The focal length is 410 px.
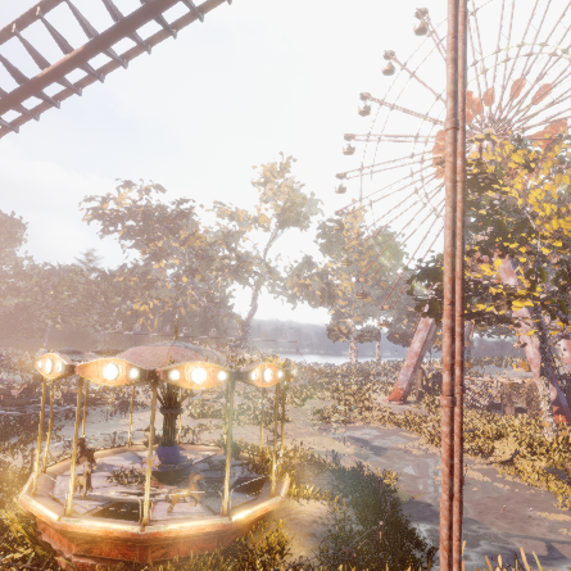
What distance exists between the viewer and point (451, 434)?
221 inches

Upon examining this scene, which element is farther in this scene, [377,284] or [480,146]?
[377,284]

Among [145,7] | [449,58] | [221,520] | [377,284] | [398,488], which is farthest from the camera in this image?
[377,284]

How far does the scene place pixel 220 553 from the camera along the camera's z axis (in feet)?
32.0

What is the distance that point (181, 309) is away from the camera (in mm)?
66698

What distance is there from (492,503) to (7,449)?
2190 cm

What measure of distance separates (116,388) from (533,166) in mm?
40922

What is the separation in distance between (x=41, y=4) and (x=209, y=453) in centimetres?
1513

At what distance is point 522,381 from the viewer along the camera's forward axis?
37297 millimetres

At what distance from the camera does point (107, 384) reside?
30.8 ft

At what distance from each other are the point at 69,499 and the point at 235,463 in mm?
6285

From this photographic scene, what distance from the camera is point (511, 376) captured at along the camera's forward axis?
61.8 m

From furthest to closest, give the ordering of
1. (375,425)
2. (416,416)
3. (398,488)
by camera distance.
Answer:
1. (416,416)
2. (375,425)
3. (398,488)

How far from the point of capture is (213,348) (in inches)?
2350

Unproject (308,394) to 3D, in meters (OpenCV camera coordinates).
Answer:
(2.26, 11.06, 40.54)

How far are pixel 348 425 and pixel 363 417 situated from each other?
2536mm

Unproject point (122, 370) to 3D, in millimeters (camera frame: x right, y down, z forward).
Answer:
(-3818, 2020, 9383)

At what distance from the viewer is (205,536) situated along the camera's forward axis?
9.59 metres

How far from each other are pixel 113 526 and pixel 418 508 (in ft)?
38.9

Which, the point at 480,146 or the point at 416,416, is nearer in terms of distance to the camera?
the point at 416,416

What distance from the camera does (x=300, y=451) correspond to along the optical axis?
761 inches

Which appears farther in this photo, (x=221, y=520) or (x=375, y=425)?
(x=375, y=425)

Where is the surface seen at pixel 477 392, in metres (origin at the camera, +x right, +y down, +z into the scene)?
(17.79, 10.06, 38.21)
